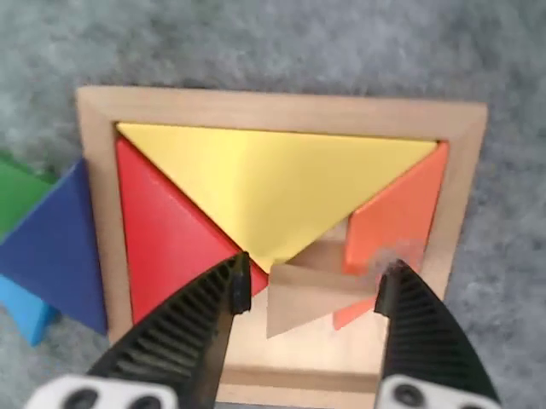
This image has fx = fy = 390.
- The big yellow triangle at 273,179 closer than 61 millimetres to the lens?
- no
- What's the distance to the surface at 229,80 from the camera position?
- 130 millimetres
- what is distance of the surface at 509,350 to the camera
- 158 millimetres
